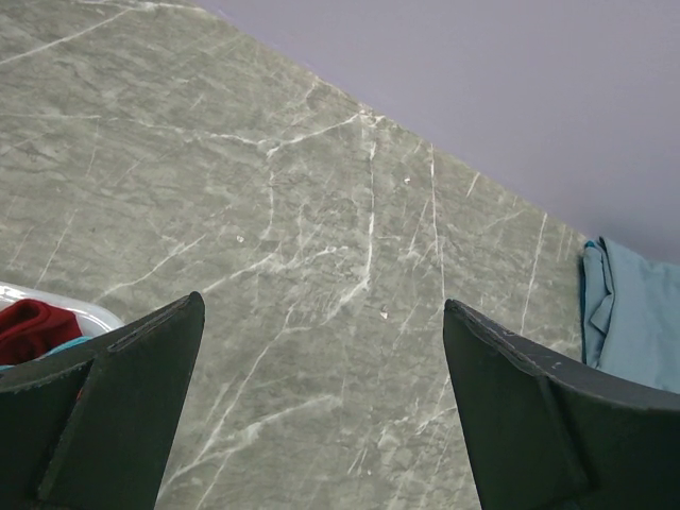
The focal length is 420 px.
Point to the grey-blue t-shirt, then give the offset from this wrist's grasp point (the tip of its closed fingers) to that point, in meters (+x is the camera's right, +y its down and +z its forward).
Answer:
(638, 319), offset (0.459, 0.076, 0.473)

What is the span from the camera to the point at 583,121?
0.539m

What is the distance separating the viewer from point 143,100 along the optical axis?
16.63 inches

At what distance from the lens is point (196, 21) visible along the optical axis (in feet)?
1.616

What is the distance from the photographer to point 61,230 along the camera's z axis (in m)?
0.343

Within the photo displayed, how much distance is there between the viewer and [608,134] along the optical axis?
547mm

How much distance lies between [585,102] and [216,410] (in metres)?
0.551

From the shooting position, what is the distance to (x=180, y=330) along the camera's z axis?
12.9 cm

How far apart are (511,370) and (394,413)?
36.1 cm

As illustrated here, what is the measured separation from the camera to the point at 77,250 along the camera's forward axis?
13.52 inches

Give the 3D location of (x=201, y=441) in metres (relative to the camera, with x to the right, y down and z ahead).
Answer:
(-0.111, 0.149, 0.334)

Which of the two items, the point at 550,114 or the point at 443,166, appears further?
the point at 443,166

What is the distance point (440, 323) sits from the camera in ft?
1.629

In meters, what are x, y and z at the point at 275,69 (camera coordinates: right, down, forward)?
(-0.079, -0.238, 0.523)

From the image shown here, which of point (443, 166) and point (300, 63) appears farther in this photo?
point (443, 166)

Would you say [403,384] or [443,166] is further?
[443,166]

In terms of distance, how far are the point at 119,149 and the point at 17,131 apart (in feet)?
0.259

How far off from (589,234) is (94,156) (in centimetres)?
74.8
